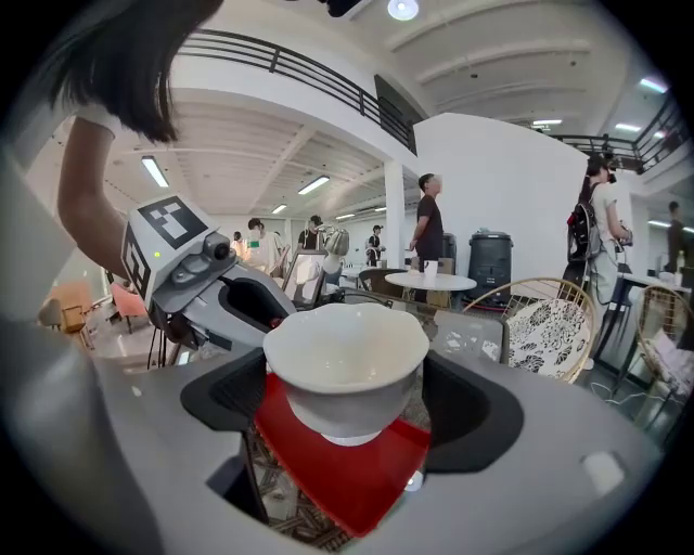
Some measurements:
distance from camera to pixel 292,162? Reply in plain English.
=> By my estimate, pixel 292,162 is 2.52 meters from the camera.
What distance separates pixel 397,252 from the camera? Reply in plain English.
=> Along the camera's viewing axis, pixel 397,252 is 2.53 meters out.
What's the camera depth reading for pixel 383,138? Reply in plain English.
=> The camera sees pixel 383,138 at a depth of 2.19 meters.
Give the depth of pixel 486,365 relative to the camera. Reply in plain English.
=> Pixel 486,365 has a depth from the camera of 0.19 meters.
